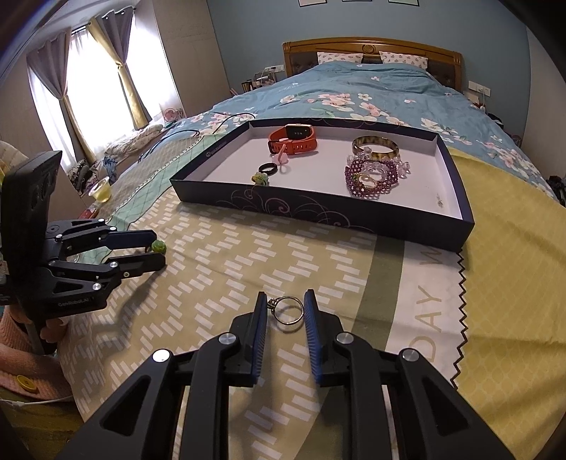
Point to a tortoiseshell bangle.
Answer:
[375,148]

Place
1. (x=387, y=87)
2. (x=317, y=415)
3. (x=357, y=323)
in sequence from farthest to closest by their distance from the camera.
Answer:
(x=387, y=87)
(x=357, y=323)
(x=317, y=415)

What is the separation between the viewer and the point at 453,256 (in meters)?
0.129

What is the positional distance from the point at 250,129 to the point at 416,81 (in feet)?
5.162

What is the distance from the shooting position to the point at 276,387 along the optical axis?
10.0 cm

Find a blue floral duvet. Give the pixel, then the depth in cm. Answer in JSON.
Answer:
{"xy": [353, 95], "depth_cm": 68.1}

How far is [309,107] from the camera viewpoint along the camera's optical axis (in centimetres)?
55.2

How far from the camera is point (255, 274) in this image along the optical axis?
0.505 feet

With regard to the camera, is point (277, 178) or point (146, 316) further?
point (277, 178)

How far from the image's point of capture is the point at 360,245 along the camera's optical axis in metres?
0.155

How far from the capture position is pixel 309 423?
0.083 m

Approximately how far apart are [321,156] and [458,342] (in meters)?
0.239

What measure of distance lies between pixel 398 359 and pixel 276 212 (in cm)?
15.0

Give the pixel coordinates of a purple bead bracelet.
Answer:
[369, 178]

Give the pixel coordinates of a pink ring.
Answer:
(282,157)

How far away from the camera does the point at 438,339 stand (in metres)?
0.096

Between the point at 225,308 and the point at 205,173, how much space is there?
200mm

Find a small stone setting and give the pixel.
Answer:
[271,304]

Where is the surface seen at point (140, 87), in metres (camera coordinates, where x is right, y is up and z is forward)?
(-1.617, 1.782, 1.551)

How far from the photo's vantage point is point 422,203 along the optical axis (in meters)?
0.170

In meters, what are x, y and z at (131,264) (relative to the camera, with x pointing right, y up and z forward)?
(-0.125, -0.016, 0.146)

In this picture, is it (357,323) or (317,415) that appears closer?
(317,415)
